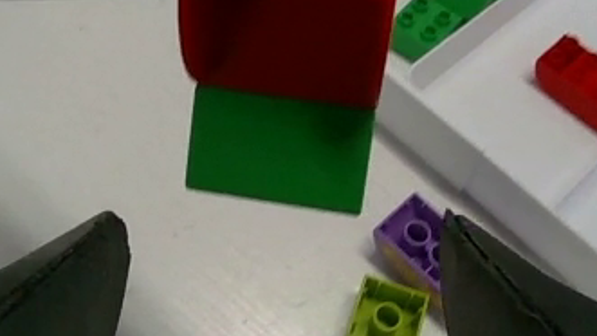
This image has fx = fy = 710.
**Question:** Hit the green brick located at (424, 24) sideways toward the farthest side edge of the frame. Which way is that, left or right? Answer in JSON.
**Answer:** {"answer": "left"}

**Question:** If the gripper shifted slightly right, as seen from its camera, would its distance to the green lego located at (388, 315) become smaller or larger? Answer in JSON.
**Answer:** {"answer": "smaller"}

